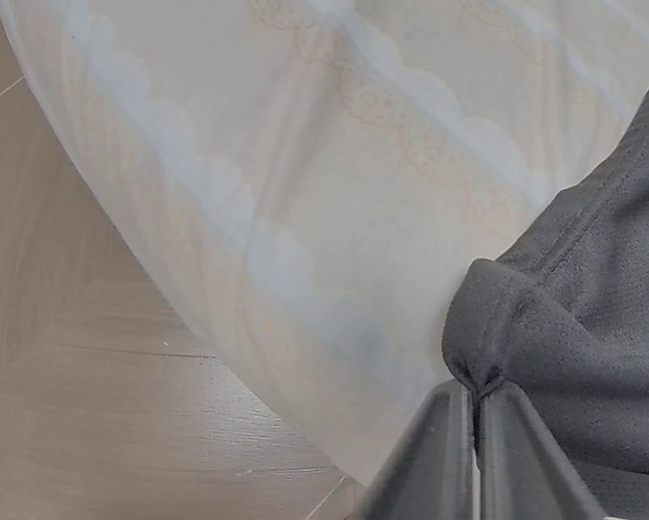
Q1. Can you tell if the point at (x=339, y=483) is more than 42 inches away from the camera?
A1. no

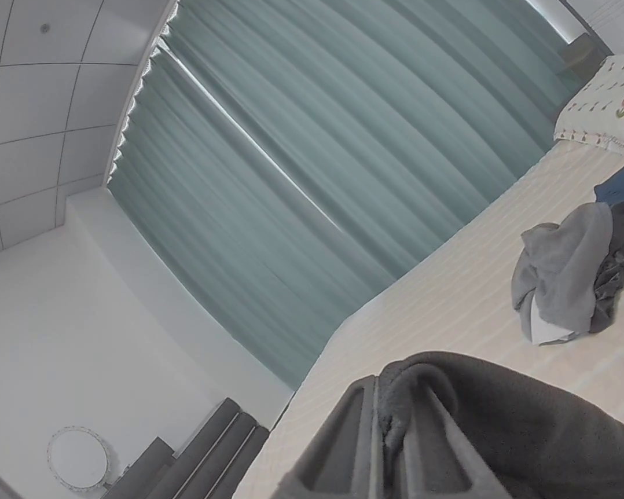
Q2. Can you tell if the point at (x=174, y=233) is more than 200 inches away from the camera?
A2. no

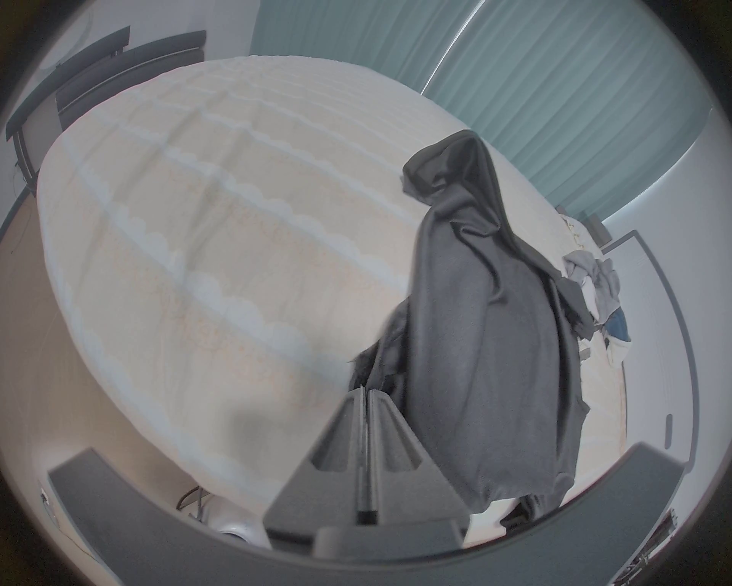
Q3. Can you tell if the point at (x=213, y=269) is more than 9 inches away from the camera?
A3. no

